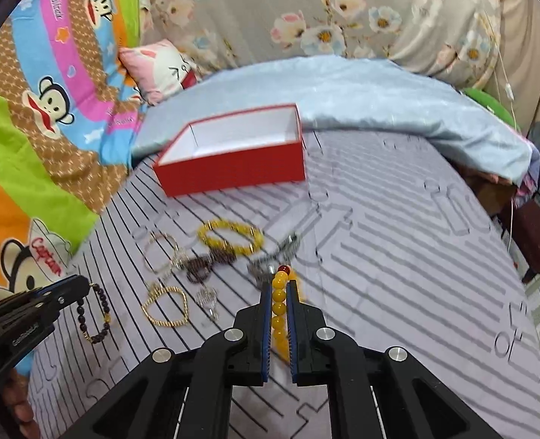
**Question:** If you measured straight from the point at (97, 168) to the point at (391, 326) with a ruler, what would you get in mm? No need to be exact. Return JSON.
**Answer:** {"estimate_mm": 655}

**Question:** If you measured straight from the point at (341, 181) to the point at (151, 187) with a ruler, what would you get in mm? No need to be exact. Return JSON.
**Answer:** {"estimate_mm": 338}

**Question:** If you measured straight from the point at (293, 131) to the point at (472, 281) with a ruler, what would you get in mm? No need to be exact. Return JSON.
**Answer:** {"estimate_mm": 415}

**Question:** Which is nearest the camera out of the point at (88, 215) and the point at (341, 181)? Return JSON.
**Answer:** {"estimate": "point at (341, 181)"}

